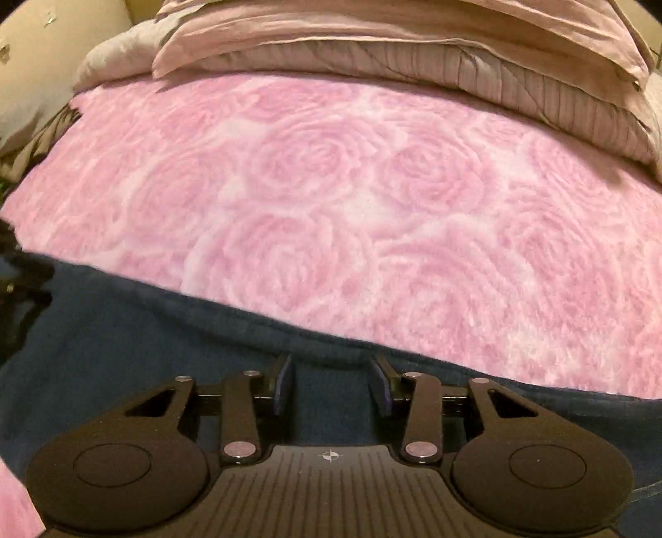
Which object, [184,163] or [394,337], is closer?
[394,337]

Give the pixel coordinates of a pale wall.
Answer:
(49, 37)

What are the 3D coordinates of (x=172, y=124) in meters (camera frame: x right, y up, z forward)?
(-0.202, 0.210, 0.327)

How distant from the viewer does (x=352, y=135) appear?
268 millimetres

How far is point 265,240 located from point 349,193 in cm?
7.4

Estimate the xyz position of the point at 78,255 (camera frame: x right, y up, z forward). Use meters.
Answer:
(-0.235, 0.027, 0.219)

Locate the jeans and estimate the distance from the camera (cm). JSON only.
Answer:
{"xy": [123, 352], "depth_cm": 13.8}

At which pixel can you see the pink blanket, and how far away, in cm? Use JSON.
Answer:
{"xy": [352, 198], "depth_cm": 22.3}

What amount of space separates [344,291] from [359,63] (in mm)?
329

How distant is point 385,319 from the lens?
0.552 ft

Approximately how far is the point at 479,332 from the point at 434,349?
0.031m

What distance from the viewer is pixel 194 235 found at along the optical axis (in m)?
0.216

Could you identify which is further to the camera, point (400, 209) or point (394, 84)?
point (394, 84)

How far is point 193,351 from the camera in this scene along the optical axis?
13.8 centimetres

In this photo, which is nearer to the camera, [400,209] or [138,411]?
[138,411]

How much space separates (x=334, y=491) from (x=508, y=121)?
0.390 metres

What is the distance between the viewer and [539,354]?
14.4 cm

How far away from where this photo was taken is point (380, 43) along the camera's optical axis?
0.289 metres

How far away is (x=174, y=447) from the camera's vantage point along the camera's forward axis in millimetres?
53

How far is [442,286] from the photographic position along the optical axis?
0.178 m
